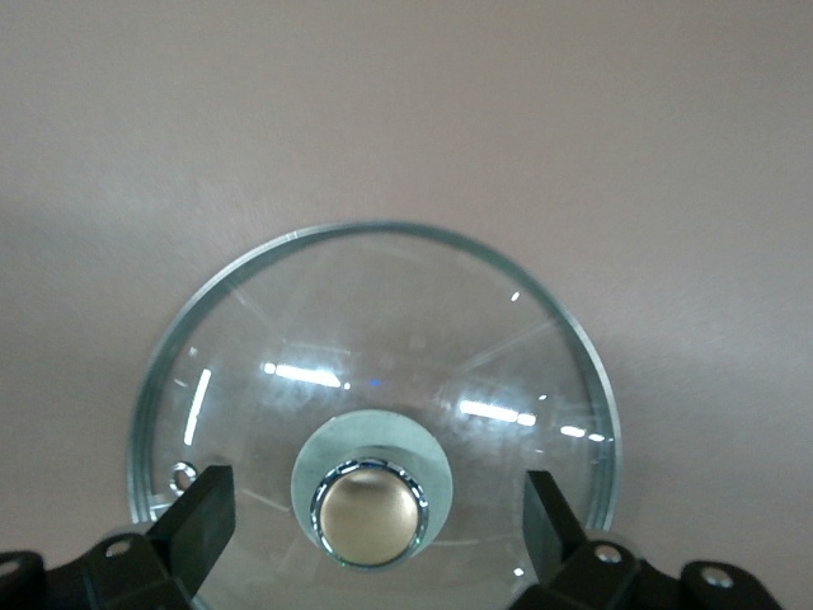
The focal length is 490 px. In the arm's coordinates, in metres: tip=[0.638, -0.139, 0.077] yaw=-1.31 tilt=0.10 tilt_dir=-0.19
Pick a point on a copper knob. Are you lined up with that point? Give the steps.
Copper knob: at (369, 512)
Going straight down, the gripper lands at: (380, 483)
Offset right in the image ≈ -0.005 m
Offset up in the image ≈ -0.010 m
Image right, in the arm's axes = (cos(yaw), sin(yaw)) = (cos(-1.31), sin(-1.31)) = (0.258, -0.966)
Image up, in the arm's axes = (-sin(yaw), cos(yaw)) = (0.966, 0.258)
Move = offset right × image right + offset up × image up = -0.005 × (0.258, -0.966) + (-0.010) × (0.966, 0.258) = (-0.011, 0.002) m
Goal = tip + move = (0.638, -0.139) + (-0.011, 0.002) = (0.627, -0.137) m
Distance to move = √((-0.011)² + 0.002²) = 0.011 m
Lined up (within 0.02 m)? 0.011 < 0.02, so yes
